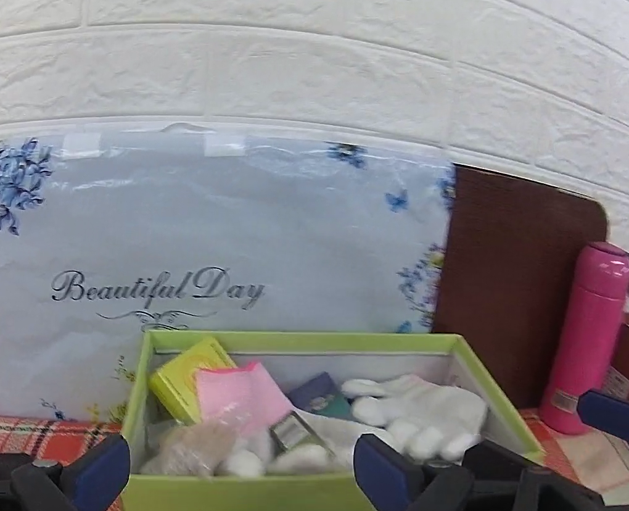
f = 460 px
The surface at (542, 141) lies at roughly 40.4 cm from the camera.
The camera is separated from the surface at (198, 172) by 33.0 cm.
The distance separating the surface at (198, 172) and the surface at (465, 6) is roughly 27.5 cm.
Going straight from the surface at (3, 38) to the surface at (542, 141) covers 48.5 cm.
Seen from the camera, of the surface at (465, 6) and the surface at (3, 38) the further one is the surface at (465, 6).
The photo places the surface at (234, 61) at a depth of 33.2 cm.
